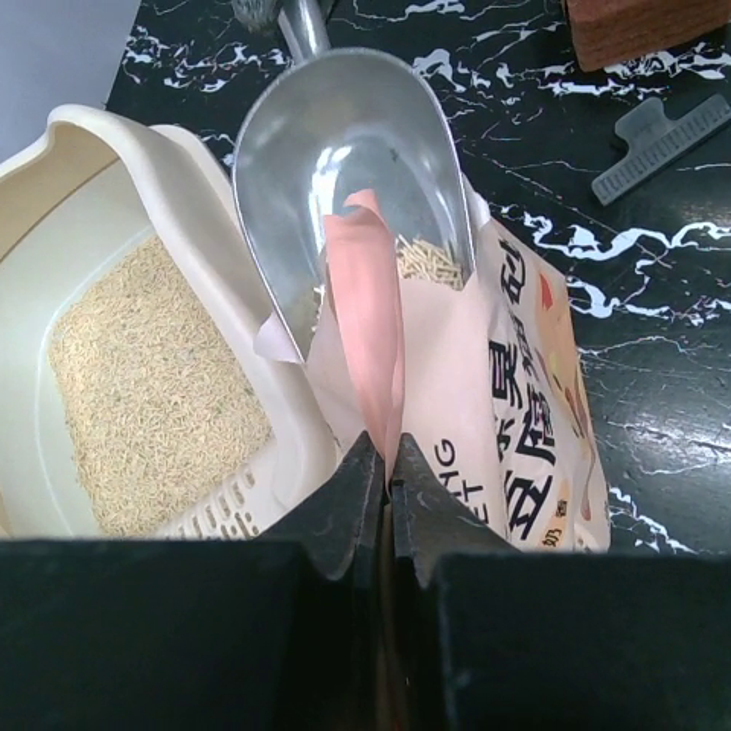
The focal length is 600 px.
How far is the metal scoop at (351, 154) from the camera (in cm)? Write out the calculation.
Real span ≈ 7.9 cm
Edges: (237, 205), (442, 115)
Span in pixels = √((442 − 237)² + (205 − 115)²) = 224 px
Depth = focal length × real span ÷ span in pixels = 600 × 7.9 ÷ 224 = 21.2 cm
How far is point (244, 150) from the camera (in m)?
0.209
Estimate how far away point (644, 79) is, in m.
0.413
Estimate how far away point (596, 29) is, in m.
0.385
